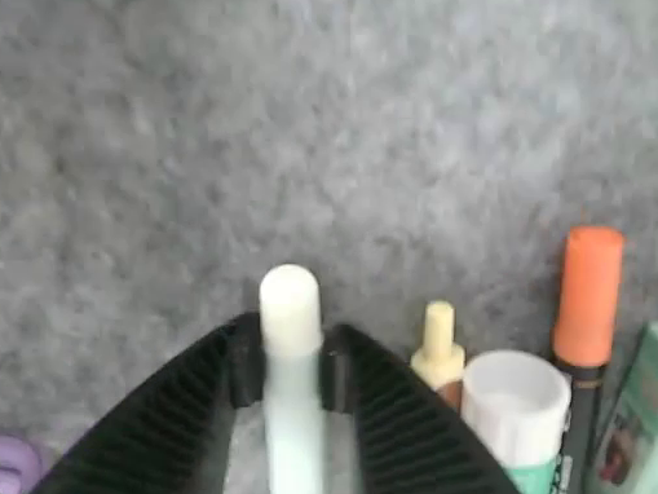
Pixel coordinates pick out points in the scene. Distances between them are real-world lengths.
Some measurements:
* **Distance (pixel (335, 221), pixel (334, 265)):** 1 cm.
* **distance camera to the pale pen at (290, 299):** 11 cm.
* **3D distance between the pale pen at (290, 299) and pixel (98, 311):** 4 cm.
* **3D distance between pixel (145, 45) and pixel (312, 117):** 3 cm.
